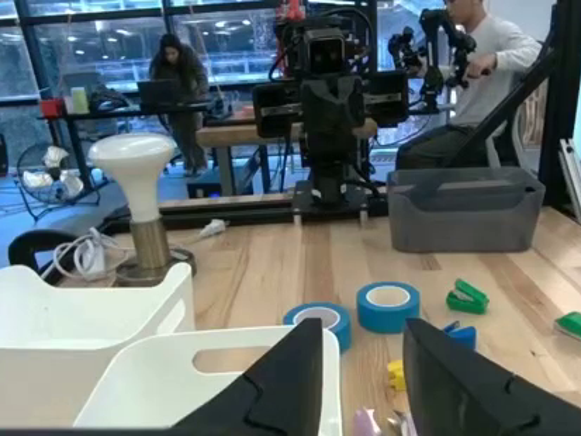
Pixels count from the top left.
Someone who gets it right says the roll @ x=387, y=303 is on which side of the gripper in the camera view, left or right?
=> Right
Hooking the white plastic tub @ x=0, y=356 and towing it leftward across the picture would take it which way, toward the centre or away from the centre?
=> Away from the centre
